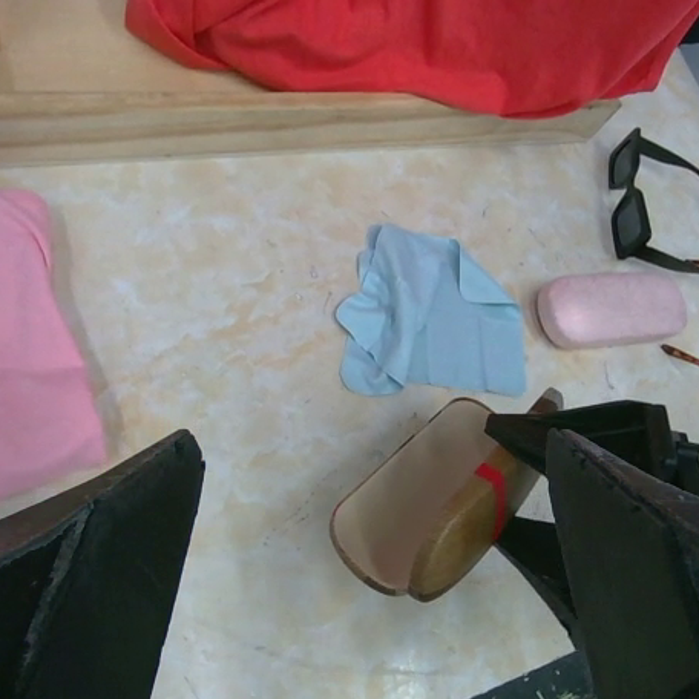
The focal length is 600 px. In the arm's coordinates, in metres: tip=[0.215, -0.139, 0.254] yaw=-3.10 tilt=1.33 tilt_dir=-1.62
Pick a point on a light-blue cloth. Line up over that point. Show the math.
Light-blue cloth: at (429, 318)
Spot straight below the gripper: (235, 564)
Error right in the picture ≈ 0.133 m
Error up in the picture ≈ 0.193 m
Picture right, in the arm's axes = (cos(yaw), sin(yaw)) = (cos(-3.10), sin(-3.10)) = (-0.999, -0.042)
Picture up, in the arm's axes = (-sin(yaw), cos(yaw)) = (0.042, -0.999)
Move = error right × picture right + error up × picture up = 0.133 × (-0.999, -0.042) + 0.193 × (0.042, -0.999) = (-0.125, -0.198) m
New position = tip + move = (0.215, -0.139) + (-0.125, -0.198) = (0.090, -0.337) m
Length of the move = √((-0.125)² + (-0.198)²) = 0.234 m
Lined up to begin with (within 0.02 m)? 0.234 ≥ 0.02, so no
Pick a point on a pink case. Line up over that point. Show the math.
Pink case: at (597, 310)
Spot straight below the gripper: (235, 564)
Error right in the picture ≈ 0.272 m
Error up in the picture ≈ 0.210 m
Picture right, in the arm's axes = (cos(yaw), sin(yaw)) = (cos(-3.10), sin(-3.10)) = (-0.999, -0.042)
Picture up, in the arm's axes = (-sin(yaw), cos(yaw)) = (0.042, -0.999)
Move = error right × picture right + error up × picture up = 0.272 × (-0.999, -0.042) + 0.210 × (0.042, -0.999) = (-0.263, -0.221) m
New position = tip + move = (0.215, -0.139) + (-0.263, -0.221) = (-0.048, -0.360) m
Length of the move = √((-0.263)² + (-0.221)²) = 0.344 m
Lined up to begin with (within 0.02 m)? 0.344 ≥ 0.02, so no
